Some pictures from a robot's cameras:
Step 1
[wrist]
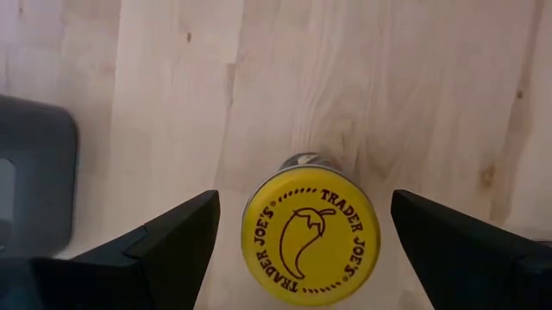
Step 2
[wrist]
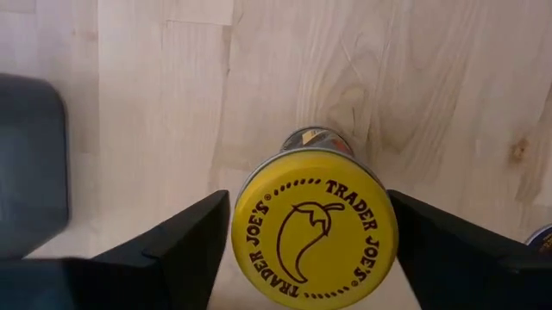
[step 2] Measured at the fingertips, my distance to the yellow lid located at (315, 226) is 3.6 cm.
